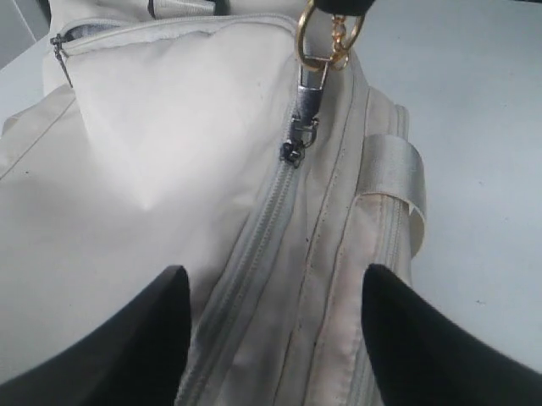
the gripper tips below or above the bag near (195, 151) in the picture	below
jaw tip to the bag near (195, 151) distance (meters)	0.129
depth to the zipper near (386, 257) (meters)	0.185
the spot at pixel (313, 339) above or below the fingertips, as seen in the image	below
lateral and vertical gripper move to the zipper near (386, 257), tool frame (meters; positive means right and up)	(0.050, -0.024)
